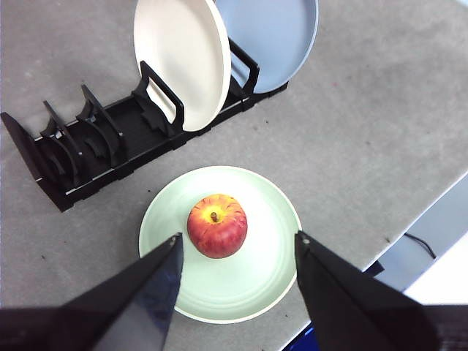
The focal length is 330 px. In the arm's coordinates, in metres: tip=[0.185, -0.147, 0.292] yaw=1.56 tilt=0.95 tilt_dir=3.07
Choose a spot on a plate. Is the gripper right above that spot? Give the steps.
Plate: pixel (263, 270)
Going straight down, the gripper lands at: (219, 342)
Offset right in the image: about 0.051 m
Offset up in the image: about 0.077 m
Image right, in the arm's axes = (cos(yaw), sin(yaw)) = (cos(1.56), sin(1.56)) = (0.011, 1.000)
Image up, in the arm's axes = (-sin(yaw), cos(yaw)) = (-1.000, 0.011)
Move = offset right * image right + offset up * image up = 0.051 * (0.011, 1.000) + 0.077 * (-1.000, 0.011) = (-0.076, 0.052) m
Target = tip + move = (0.185, -0.147) + (-0.076, 0.052) = (0.109, -0.095) m
Length of the move = sqrt((-0.076)^2 + 0.052^2) = 0.092 m
Lined up (within 0.02 m)? 0.092 >= 0.02, so no
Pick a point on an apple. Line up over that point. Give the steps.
Apple: pixel (217, 225)
Going straight down, the gripper lands at: (219, 342)
Offset right in the image: about -0.007 m
Offset up in the image: about 0.105 m
Image right, in the arm's axes = (cos(yaw), sin(yaw)) = (cos(1.56), sin(1.56)) = (0.011, 1.000)
Image up, in the arm's axes = (-sin(yaw), cos(yaw)) = (-1.000, 0.011)
Move = offset right * image right + offset up * image up = -0.007 * (0.011, 1.000) + 0.105 * (-1.000, 0.011) = (-0.105, -0.006) m
Target = tip + move = (0.185, -0.147) + (-0.105, -0.006) = (0.080, -0.153) m
Length of the move = sqrt((-0.105)^2 + (-0.006)^2) = 0.105 m
Lined up before moving (within 0.02 m)? 0.105 >= 0.02, so no
